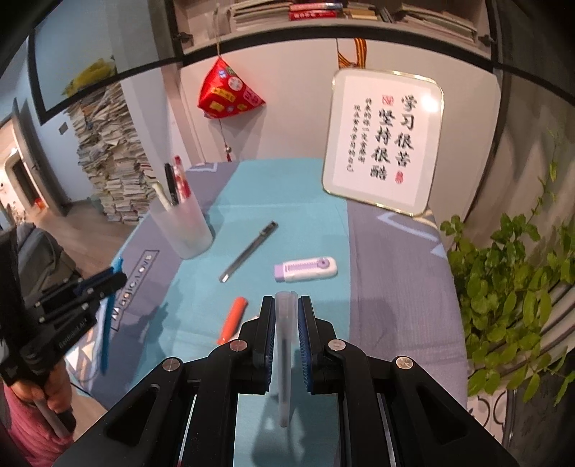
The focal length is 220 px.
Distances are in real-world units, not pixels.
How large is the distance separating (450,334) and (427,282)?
0.258 feet

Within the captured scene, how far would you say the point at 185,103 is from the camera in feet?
2.01

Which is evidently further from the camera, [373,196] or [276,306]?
[373,196]

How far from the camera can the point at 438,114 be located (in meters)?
0.24

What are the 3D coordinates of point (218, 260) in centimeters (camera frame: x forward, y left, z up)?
(31.7, 9.9, -2.2)

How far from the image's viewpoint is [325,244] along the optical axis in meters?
0.31

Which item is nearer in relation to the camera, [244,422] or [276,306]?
[276,306]

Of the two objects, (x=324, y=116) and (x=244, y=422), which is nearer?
(x=244, y=422)

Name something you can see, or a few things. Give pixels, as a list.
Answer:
- translucent clear pen (284, 356)

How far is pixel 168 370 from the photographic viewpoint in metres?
0.06

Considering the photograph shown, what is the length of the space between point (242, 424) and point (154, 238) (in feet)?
1.15

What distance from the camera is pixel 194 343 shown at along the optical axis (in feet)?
0.76

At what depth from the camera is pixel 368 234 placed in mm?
316

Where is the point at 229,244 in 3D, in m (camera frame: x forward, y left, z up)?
(0.338, 0.088, 0.002)

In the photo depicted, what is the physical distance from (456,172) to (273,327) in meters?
0.83

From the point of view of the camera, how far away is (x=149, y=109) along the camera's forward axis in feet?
1.90

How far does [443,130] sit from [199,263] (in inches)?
29.68

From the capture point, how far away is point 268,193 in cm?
41.6
